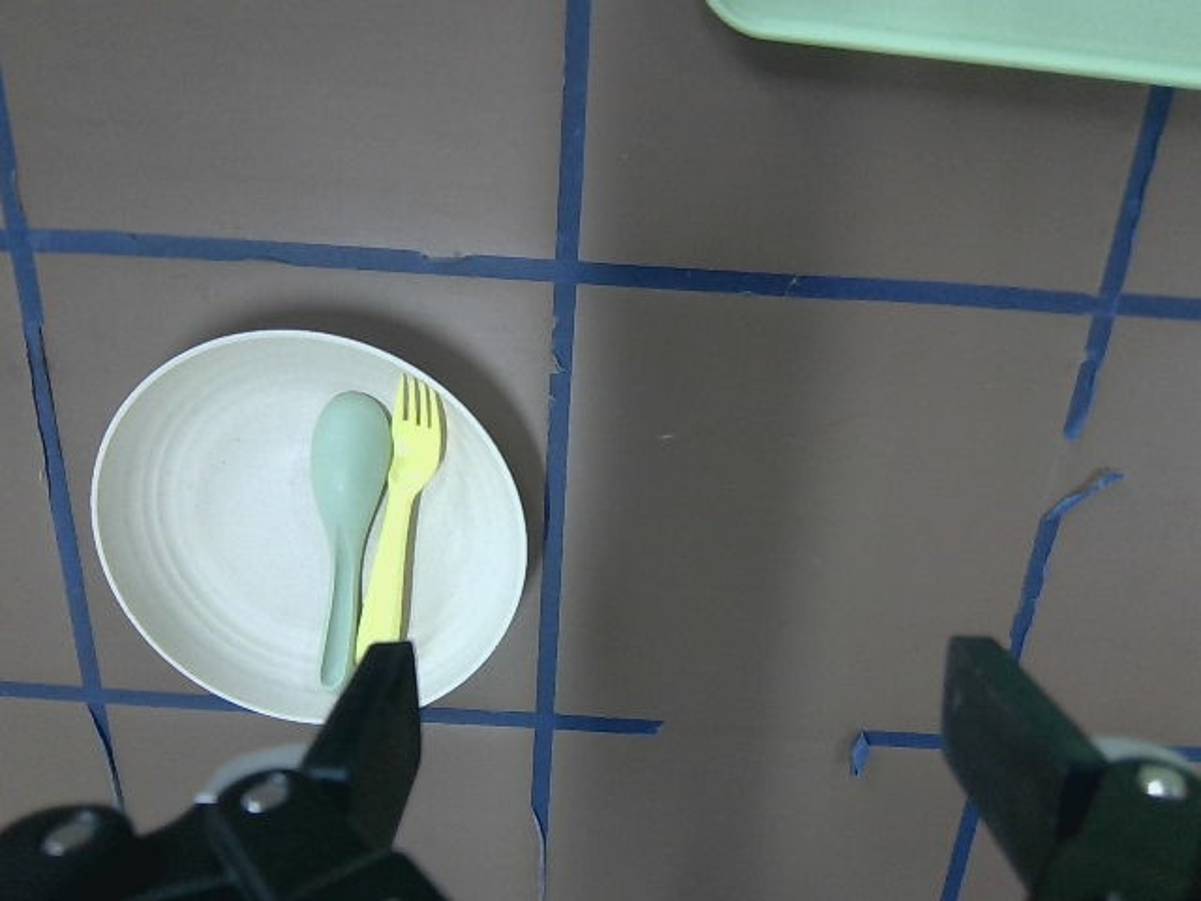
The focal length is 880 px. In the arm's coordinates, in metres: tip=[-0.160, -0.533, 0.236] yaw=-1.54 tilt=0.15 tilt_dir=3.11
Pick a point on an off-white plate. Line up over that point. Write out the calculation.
Off-white plate: at (207, 526)
Going straight down, the gripper lands at: (658, 339)
Error right in the image ≈ -0.217 m
Error up in the image ≈ -0.086 m
Image right, in the arm's axes = (cos(yaw), sin(yaw)) = (cos(-1.54), sin(-1.54)) = (0.031, -1.000)
Image up, in the arm's axes = (-sin(yaw), cos(yaw)) = (1.000, 0.031)
Move = error right × image right + error up × image up = -0.217 × (0.031, -1.000) + (-0.086) × (1.000, 0.031) = (-0.093, 0.214) m
Target = tip + move = (-0.160, -0.533) + (-0.093, 0.214) = (-0.253, -0.319) m
Distance to move = √((-0.093)² + 0.214²) = 0.233 m
Lined up to begin with (within 0.02 m)? 0.233 ≥ 0.02, so no
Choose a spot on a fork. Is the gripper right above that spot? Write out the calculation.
Fork: at (419, 417)
Going straight down, the gripper lands at: (658, 339)
Error right in the image ≈ -0.107 m
Error up in the image ≈ -0.032 m
Image right, in the arm's axes = (cos(yaw), sin(yaw)) = (cos(-1.54), sin(-1.54)) = (0.031, -1.000)
Image up, in the arm's axes = (-sin(yaw), cos(yaw)) = (1.000, 0.031)
Move = error right × image right + error up × image up = -0.107 × (0.031, -1.000) + (-0.032) × (1.000, 0.031) = (-0.035, 0.106) m
Target = tip + move = (-0.160, -0.533) + (-0.035, 0.106) = (-0.195, -0.427) m
Distance to move = √((-0.035)² + 0.106²) = 0.112 m
Lined up (within 0.02 m)? 0.112 ≥ 0.02, so no
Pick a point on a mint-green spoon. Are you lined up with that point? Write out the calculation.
Mint-green spoon: at (351, 436)
Going straight down, the gripper lands at: (658, 339)
Error right in the image ≈ -0.137 m
Error up in the image ≈ -0.039 m
Image right, in the arm's axes = (cos(yaw), sin(yaw)) = (cos(-1.54), sin(-1.54)) = (0.031, -1.000)
Image up, in the arm's axes = (-sin(yaw), cos(yaw)) = (1.000, 0.031)
Move = error right × image right + error up × image up = -0.137 × (0.031, -1.000) + (-0.039) × (1.000, 0.031) = (-0.043, 0.136) m
Target = tip + move = (-0.160, -0.533) + (-0.043, 0.136) = (-0.203, -0.397) m
Distance to move = √((-0.043)² + 0.136²) = 0.143 m
Lined up (within 0.02 m)? 0.143 ≥ 0.02, so no
